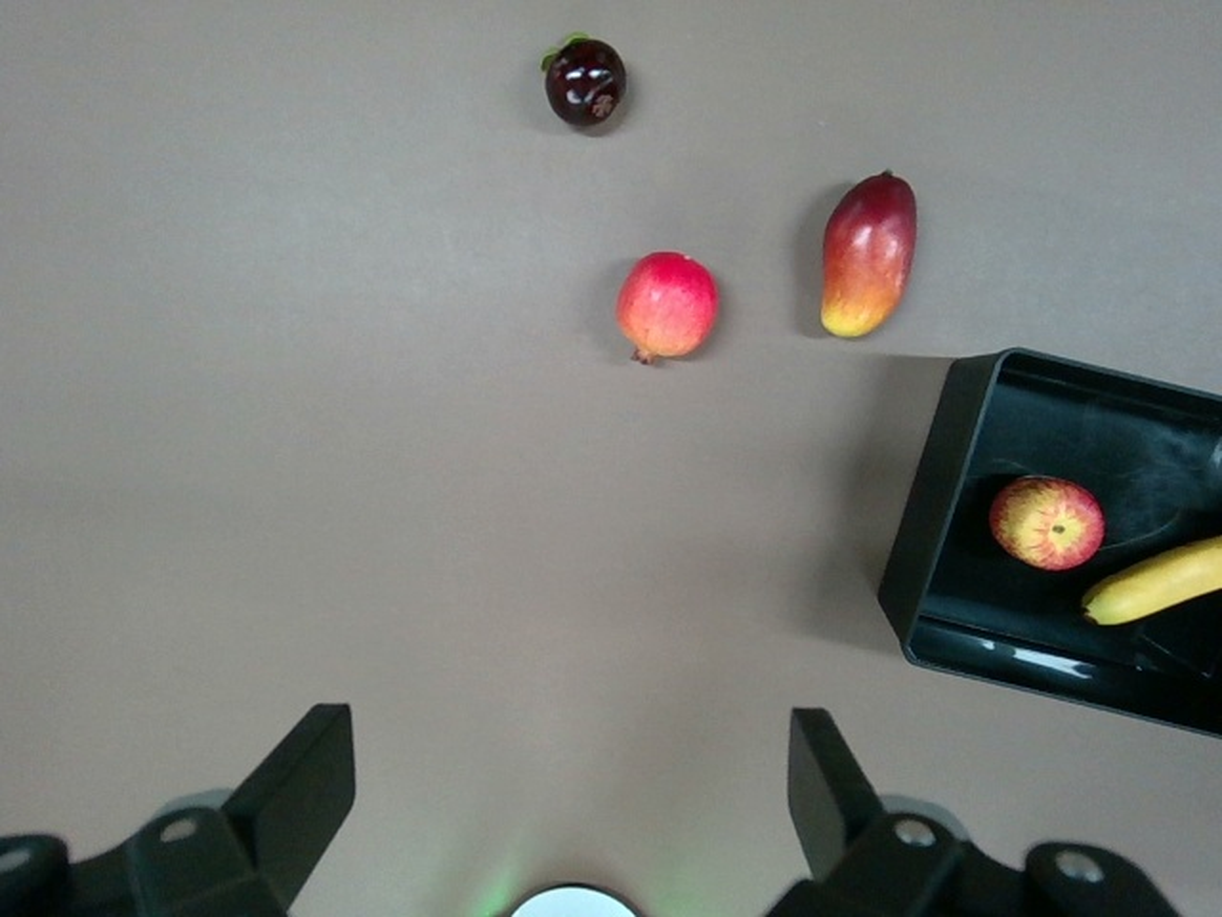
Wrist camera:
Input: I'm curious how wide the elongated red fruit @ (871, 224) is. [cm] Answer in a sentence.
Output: The physical width of the elongated red fruit @ (871, 224) comes out to 6.4 cm.
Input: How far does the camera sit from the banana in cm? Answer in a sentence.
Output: The distance between the camera and the banana comes out to 58.3 cm.
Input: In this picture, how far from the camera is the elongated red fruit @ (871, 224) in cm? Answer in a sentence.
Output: Seen from the camera, the elongated red fruit @ (871, 224) lies at a depth of 54.0 cm.
